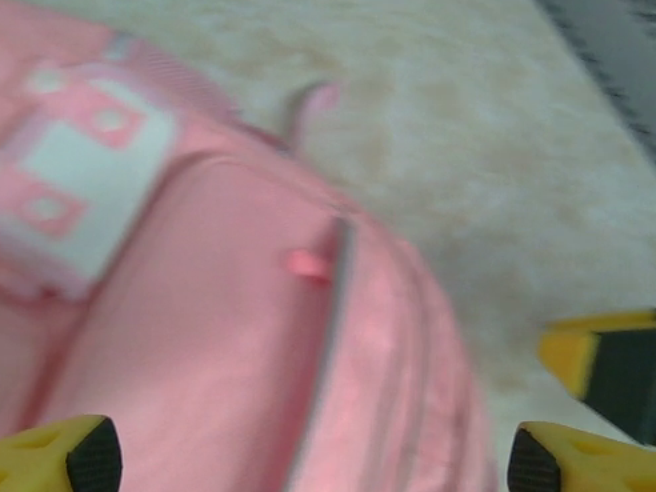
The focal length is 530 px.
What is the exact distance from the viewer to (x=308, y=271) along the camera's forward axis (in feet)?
0.906

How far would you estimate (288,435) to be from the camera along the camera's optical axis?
23.7 centimetres

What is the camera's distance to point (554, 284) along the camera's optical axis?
0.484 m

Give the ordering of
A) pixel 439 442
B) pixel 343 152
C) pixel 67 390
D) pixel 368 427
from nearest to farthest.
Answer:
pixel 67 390
pixel 368 427
pixel 439 442
pixel 343 152

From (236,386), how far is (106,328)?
0.064 meters

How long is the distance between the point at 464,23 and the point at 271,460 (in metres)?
0.534

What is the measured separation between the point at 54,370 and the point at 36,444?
16.1 centimetres

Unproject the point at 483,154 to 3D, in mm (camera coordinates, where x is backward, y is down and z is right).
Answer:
(-521, -90, 152)

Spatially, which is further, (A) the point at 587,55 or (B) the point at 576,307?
(A) the point at 587,55

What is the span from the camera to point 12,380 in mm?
213

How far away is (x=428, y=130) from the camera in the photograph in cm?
50.8

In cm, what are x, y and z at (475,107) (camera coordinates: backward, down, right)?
(-54.4, -14.2, 15.1)

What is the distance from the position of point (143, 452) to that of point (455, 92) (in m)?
0.458

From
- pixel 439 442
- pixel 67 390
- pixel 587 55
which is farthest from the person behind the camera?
pixel 587 55

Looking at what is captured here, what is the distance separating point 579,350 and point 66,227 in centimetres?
25.6

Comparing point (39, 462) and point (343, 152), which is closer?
point (39, 462)

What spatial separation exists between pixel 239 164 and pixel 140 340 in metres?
0.108

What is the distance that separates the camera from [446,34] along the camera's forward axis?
577 millimetres

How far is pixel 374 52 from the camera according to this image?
52.6cm

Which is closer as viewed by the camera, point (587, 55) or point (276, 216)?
point (276, 216)

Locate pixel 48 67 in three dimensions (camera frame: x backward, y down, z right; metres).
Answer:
(-0.266, -0.093, -0.145)

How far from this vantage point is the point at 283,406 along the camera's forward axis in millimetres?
244

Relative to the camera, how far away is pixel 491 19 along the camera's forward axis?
61.7 centimetres
